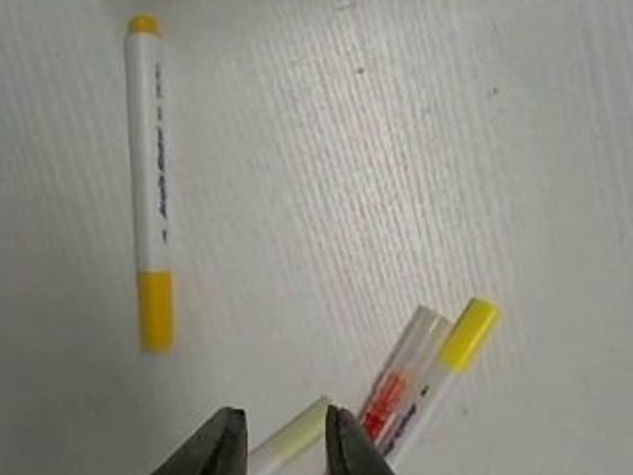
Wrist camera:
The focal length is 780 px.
Input: How far off is pixel x=582, y=0 from the red pen at x=382, y=416? (Unit: metres)
Output: 0.182
Input: Give the depth of the red pen at x=382, y=416 relative to the camera. (Unit: metres)
Output: 0.309
Input: Quick one: depth of the yellow-tipped sticks at x=454, y=340? (Unit: metres)
Output: 0.314
Input: What's the depth to pixel x=582, y=0? (Unit: metres)
Output: 0.320
Input: Say the depth of pixel x=548, y=124. (Unit: metres)
Output: 0.319
Input: depth from camera for pixel x=166, y=414
(Unit: metres)
Output: 0.305
Input: Let me know whether pixel x=620, y=424 is farther from the camera than 0.2 m. Write 1 for yes and 0 for no.
Output: 1
Input: Quick one: depth of pixel x=282, y=444? (Unit: metres)
Output: 0.307
